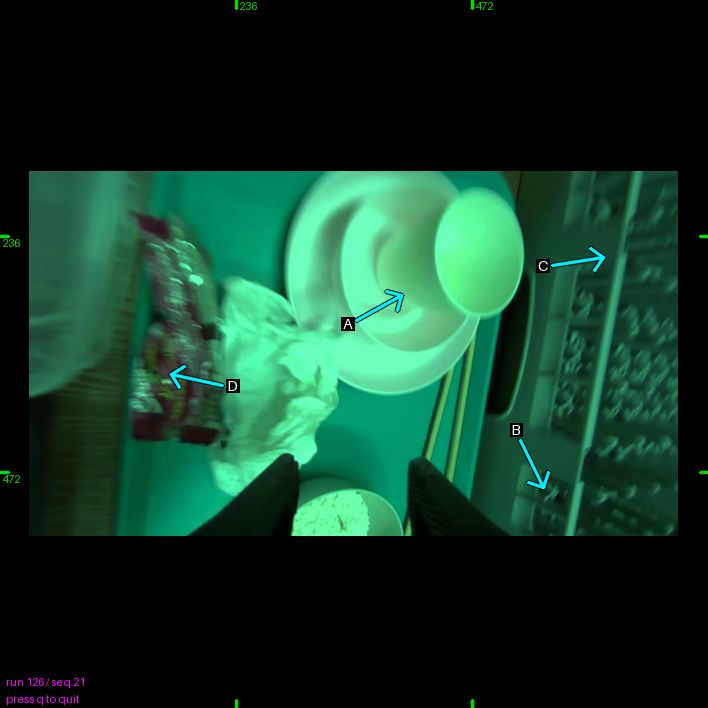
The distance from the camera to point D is 19.5 cm.
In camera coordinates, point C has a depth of 27.1 cm.
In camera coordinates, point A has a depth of 24.8 cm.
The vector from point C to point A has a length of 17.7 cm.
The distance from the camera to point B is 29.2 cm.
